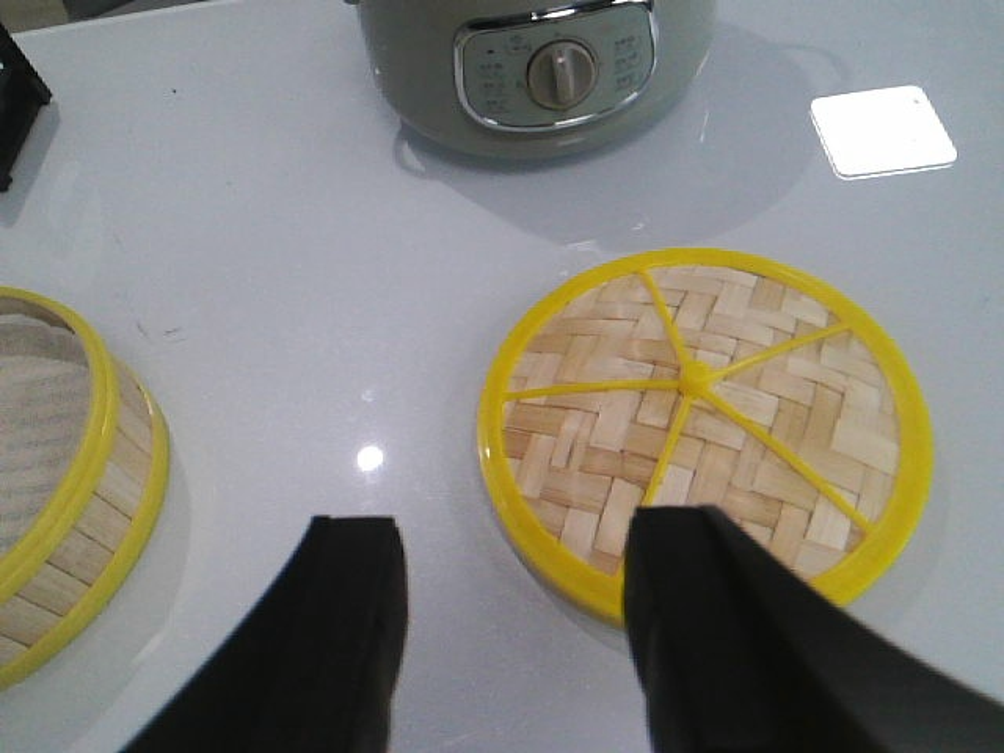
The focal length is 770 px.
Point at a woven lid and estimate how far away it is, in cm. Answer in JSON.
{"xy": [706, 414], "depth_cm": 36.9}
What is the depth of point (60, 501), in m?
0.355
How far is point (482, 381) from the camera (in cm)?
44.5
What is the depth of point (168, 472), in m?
0.435
